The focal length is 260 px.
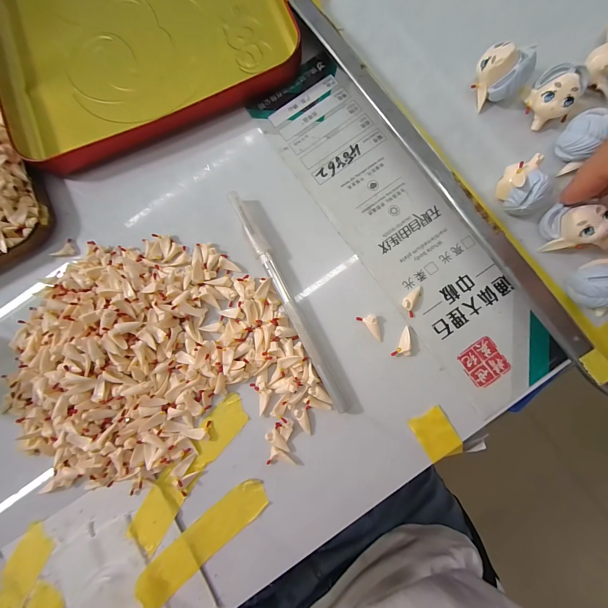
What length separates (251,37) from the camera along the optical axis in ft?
0.616

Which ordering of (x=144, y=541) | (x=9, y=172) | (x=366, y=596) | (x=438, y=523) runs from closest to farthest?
(x=144, y=541) < (x=9, y=172) < (x=366, y=596) < (x=438, y=523)

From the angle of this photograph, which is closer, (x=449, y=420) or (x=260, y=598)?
(x=449, y=420)

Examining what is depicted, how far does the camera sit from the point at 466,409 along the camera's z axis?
149mm

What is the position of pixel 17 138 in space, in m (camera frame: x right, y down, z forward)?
(-0.188, -0.109, 0.174)

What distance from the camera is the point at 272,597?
0.837 ft

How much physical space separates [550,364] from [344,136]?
186 mm

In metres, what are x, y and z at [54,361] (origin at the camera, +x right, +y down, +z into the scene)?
(-0.146, 0.033, 0.154)

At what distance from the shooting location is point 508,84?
0.148 meters

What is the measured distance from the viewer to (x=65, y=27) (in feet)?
0.648

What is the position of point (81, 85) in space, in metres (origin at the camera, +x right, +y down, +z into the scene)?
(-0.162, -0.159, 0.193)

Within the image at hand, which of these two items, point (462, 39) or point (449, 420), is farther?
point (462, 39)

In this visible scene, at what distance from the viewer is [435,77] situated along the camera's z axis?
0.560ft

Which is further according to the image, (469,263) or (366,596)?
(366,596)

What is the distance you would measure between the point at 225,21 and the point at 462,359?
0.282 m

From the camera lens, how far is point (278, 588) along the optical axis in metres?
0.258

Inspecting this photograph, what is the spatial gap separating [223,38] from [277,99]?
0.213 ft

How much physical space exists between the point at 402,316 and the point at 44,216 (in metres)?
0.237

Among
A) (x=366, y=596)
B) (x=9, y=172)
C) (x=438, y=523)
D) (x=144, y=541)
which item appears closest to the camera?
(x=144, y=541)

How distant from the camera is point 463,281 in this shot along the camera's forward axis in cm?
15.8

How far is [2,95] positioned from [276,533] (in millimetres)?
327

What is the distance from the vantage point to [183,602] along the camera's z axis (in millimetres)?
143

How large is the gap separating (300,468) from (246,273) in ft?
0.393
